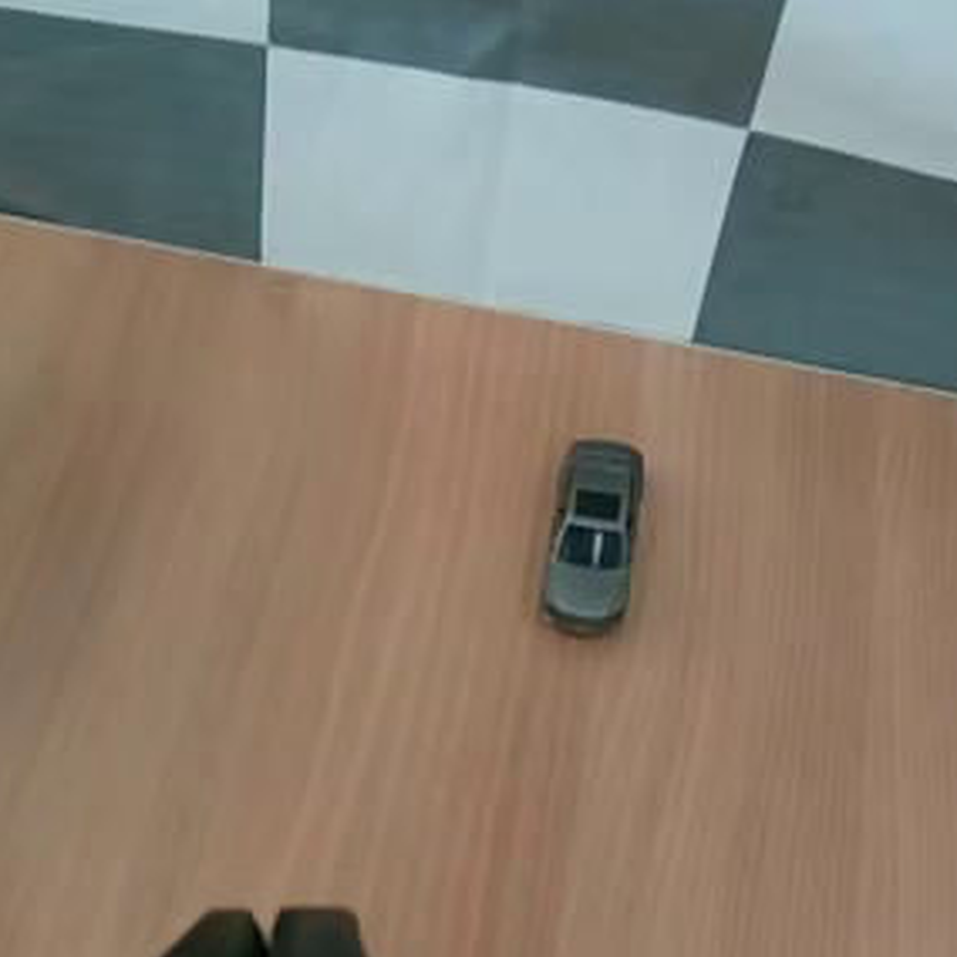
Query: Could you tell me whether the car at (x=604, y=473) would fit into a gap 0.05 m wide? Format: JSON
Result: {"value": true}
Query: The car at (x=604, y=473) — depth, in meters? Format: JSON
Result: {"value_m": 0.41}
